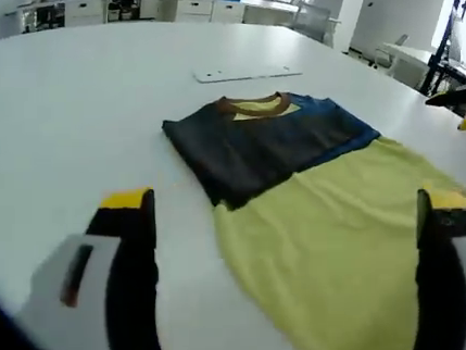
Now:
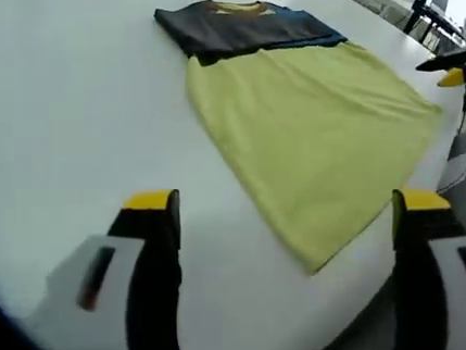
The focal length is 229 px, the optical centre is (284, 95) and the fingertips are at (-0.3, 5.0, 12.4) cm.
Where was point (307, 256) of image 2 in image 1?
out of view
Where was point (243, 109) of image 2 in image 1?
[286, 265]
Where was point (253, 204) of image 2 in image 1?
out of view
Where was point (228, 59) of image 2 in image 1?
[259, 196]
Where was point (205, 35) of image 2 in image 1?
[230, 167]
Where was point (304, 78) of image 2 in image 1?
[343, 204]
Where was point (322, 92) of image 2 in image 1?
[364, 220]
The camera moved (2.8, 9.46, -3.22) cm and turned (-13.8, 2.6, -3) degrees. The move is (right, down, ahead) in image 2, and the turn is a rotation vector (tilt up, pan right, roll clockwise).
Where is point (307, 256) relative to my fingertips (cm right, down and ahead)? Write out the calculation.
In image 1: out of view, so can't triangulate
Depth: about 13.2 cm
Right of the camera: about 1.6 cm
Down from the camera: about 11.4 cm
Offset = (right, down, depth) - fingertips = (1.6, 11.4, 13.2) - (-0.3, 5.0, 12.4) = (1.9, 6.4, 0.8) cm
Between the fingers? no
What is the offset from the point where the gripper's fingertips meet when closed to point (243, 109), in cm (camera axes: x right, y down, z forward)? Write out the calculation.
In image 1: (286, 265)
Lens distortion: too large to triangulate
Depth: about 22.6 cm
Right of the camera = (x - centre x) * depth / focal length = (243 - 284) * 22.6 / 229 = -4.0 cm
Down from the camera = (y - centre y) * depth / focal length = (109 - 95) * 22.6 / 229 = 1.4 cm
Offset = (right, down, depth) - fingertips = (-4.0, 1.4, 22.6) - (-0.3, 5.0, 12.4) = (-3.7, -3.6, 10.2) cm
Between the fingers? no
